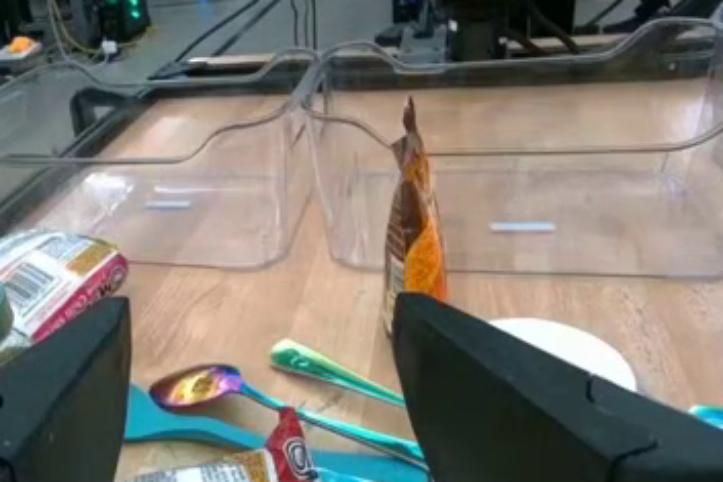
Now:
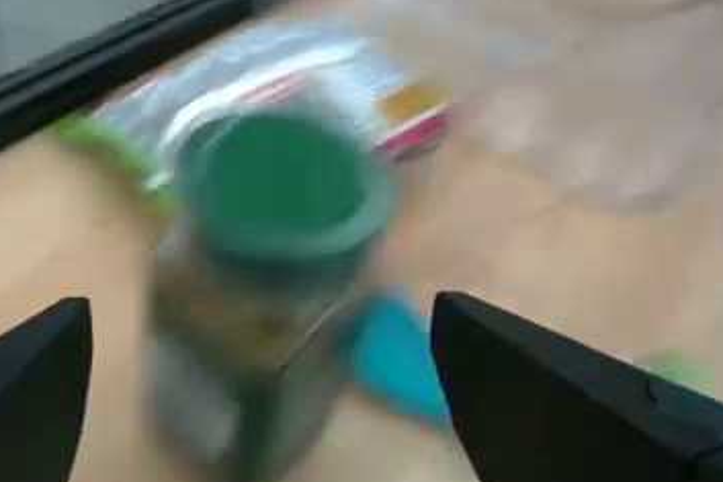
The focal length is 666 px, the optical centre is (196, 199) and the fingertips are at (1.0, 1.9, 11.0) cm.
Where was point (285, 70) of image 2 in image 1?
[1, 265]
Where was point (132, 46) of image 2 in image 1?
out of view
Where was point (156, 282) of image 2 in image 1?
out of view
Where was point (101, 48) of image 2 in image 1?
out of view
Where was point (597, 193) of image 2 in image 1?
[245, 266]
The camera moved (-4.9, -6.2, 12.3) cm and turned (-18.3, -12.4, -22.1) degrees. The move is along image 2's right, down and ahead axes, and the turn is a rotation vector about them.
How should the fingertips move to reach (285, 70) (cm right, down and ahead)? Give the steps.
Same point in image 1: (1, 265)
Lens distortion: small
Without the rotation = (1, 265) rotated by (18.3, 12.4, 22.1) degrees = (175, 4)
Disparity in x = 175 - 285 = -110 px
Pixels from centre = 175 - 196 = -21 px
Depth = (focal length * move right - pixels from centre * move ahead) / disparity = (666 * (-4.9) - (-21) * 12.3) / (-110) = (-3263.4 - (-258.3)) / (-110) = -3005.1 / (-110) = 27.3 cm
Right of the camera = (x - centre x) * depth / focal length = (285 - 196) * 27.3 / 666 = 3.6 cm
Down from the camera = (y - centre y) * depth / focal length = (70 - 199) * 27.3 / 666 = -5.3 cm
From the fingertips = (right, down, depth) - fingertips = (3.6, -5.3, 27.3) - (1.0, 1.9, 11.0) = (2.6, -7.2, 16.3) cm
Would closing now pinch that exact spot? no
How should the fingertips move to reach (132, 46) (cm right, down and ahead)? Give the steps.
Same point in image 1: out of view, so can't triangulate
Estimated depth ~ 33.3 cm
Right of the camera = (x - centre x) * depth / focal length = (132 - 196) * 33.3 / 666 = -3.2 cm
Down from the camera = (y - centre y) * depth / focal length = (46 - 199) * 33.3 / 666 = -7.6 cm
From the fingertips = (right, down, depth) - fingertips = (-3.2, -7.6, 33.3) - (1.0, 1.9, 11.0) = (-4.2, -9.5, 22.3) cm
Would closing now pinch that exact spot? no
